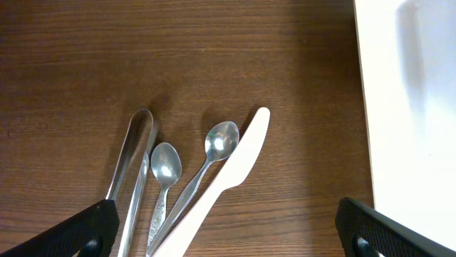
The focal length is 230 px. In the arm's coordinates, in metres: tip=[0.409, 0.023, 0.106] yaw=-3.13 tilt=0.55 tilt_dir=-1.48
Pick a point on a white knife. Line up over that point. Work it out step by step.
White knife: at (233, 173)
Where the gripper would land: (233, 178)
Error right in the picture ~ 0.000 m
Error up in the picture ~ 0.004 m
Picture right, in the arm's axes = (cos(yaw), sin(yaw)) = (cos(-3.13), sin(-3.13)) = (-1.000, -0.012)
Picture up, in the arm's axes = (-sin(yaw), cos(yaw)) = (0.012, -1.000)
Move = error right * picture right + error up * picture up = 0.000 * (-1.000, -0.012) + 0.004 * (0.012, -1.000) = (0.000, -0.004) m
Goal = tip + move = (0.409, 0.023) + (0.000, -0.004) = (0.409, 0.019) m
Distance to move = sqrt(0.000**2 + (-0.004)**2) = 0.004 m
Lined up already (within 0.02 m)? 0.004 < 0.02, so yes
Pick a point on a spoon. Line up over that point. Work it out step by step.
Spoon: at (222, 138)
Where the gripper would land: (233, 178)
Error right in the picture ~ -0.009 m
Error up in the picture ~ 0.035 m
Picture right, in the arm's axes = (cos(yaw), sin(yaw)) = (cos(-3.13), sin(-3.13)) = (-1.000, -0.012)
Picture up, in the arm's axes = (-sin(yaw), cos(yaw)) = (0.012, -1.000)
Move = error right * picture right + error up * picture up = -0.009 * (-1.000, -0.012) + 0.035 * (0.012, -1.000) = (0.009, -0.035) m
Goal = tip + move = (0.409, 0.023) + (0.009, -0.035) = (0.418, -0.012) m
Distance to move = sqrt(0.009**2 + (-0.035)**2) = 0.036 m
Lined up already (within 0.02 m)? 0.036 >= 0.02, so no
